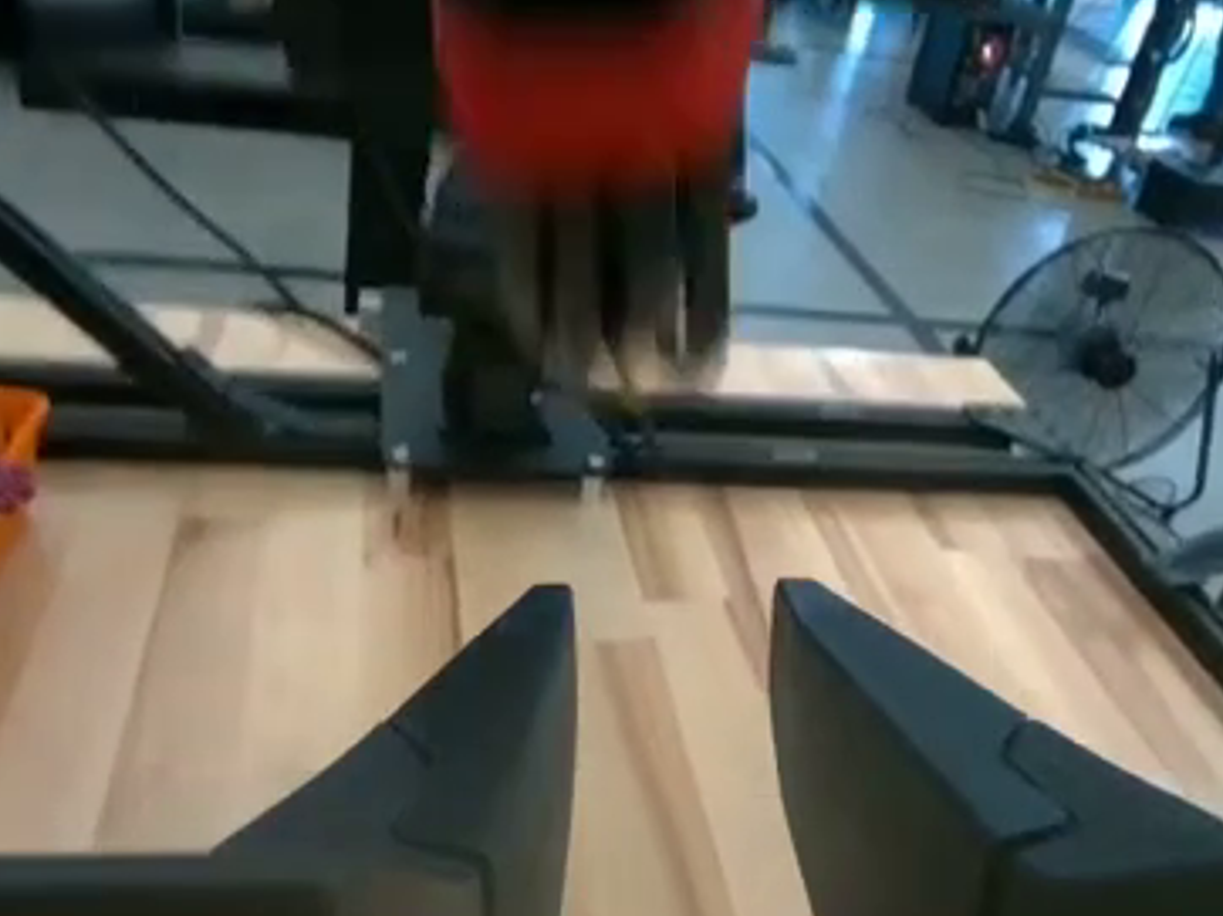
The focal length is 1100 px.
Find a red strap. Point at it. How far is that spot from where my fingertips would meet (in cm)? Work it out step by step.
Where the fingertips would meet: pixel (686, 626), depth ≈ 10.9 cm
Red strap: pixel (592, 106), depth ≈ 10.3 cm
Ahead = object depth - fingertip depth = 10.3 - 10.9 = -0.6 cm
Right of the fingertips ≈ -0.9 cm
Down from the fingertips ≈ -5.0 cm
Straight-line distance = √(ahead² + right² + down²) = √((-0.6)² + (-0.9)² + (-5.0)²) = 5.1 cm
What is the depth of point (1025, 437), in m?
0.71
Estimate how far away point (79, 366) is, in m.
0.61
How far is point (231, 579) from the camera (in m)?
0.52
